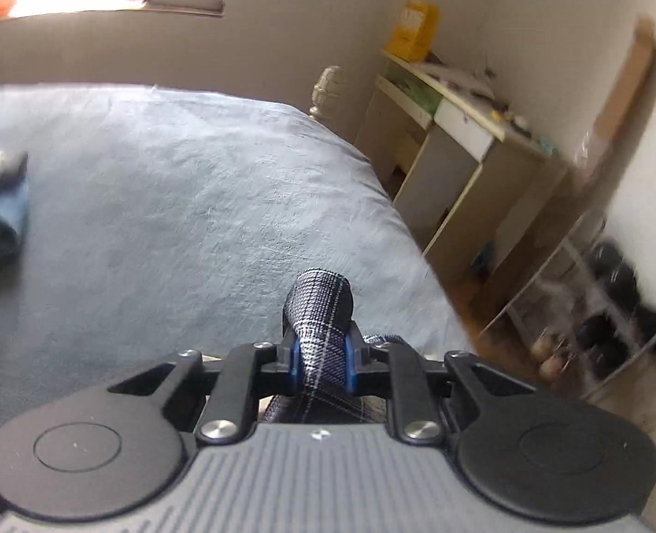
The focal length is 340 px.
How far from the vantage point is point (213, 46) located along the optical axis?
125.5 cm

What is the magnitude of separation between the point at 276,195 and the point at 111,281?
0.265 m

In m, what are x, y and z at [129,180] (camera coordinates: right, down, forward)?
(-0.265, -0.113, 0.398)

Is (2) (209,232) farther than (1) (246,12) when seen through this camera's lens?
No

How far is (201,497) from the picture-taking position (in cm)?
4.1

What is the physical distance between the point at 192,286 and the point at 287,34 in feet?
4.713

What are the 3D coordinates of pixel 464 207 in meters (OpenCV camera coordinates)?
(0.481, -0.204, 1.142)

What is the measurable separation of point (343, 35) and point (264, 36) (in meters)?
0.365

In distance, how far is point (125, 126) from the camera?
0.486 metres

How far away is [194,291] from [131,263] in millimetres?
76

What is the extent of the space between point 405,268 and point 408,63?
3.820ft

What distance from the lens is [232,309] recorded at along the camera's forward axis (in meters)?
0.322

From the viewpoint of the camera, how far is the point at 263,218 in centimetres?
43.6

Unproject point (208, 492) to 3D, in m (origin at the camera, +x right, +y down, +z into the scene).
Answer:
(-0.018, 0.035, 0.043)

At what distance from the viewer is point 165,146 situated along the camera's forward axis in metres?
0.477

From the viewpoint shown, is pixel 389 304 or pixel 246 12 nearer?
pixel 389 304

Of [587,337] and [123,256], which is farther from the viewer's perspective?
[587,337]

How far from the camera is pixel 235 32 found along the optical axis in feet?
4.044

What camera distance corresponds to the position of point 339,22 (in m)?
1.300

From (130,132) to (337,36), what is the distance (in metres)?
1.267

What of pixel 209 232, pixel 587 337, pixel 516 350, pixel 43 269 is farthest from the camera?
pixel 516 350

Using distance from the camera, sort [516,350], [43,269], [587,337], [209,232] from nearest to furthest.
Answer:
[43,269] → [209,232] → [587,337] → [516,350]

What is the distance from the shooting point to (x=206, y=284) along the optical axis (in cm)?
32.9
